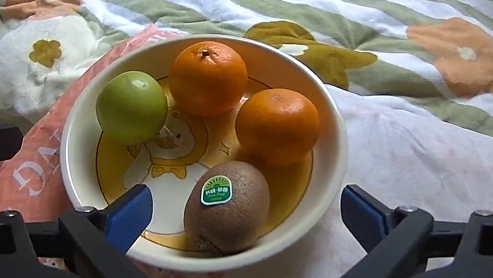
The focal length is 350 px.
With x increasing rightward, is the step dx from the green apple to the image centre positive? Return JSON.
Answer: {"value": "yes"}
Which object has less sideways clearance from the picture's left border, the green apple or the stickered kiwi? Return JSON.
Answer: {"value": "the green apple"}
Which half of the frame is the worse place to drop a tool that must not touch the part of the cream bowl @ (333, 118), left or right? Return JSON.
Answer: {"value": "right"}
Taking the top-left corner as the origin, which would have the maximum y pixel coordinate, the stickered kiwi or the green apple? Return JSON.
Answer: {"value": "the stickered kiwi"}
